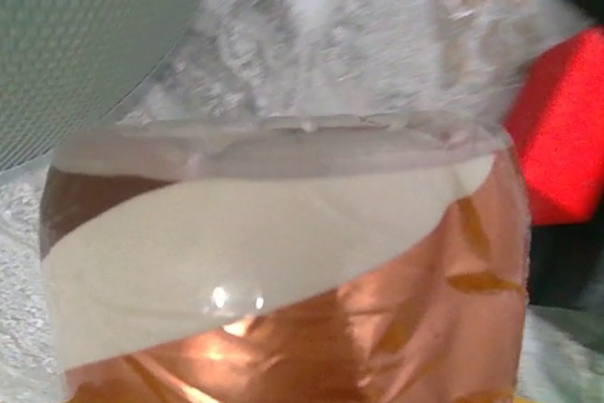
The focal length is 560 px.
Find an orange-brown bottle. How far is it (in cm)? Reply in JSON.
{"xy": [289, 305], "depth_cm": 5.8}
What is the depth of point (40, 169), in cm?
17.8
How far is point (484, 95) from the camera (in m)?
0.21
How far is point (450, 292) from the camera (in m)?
0.06
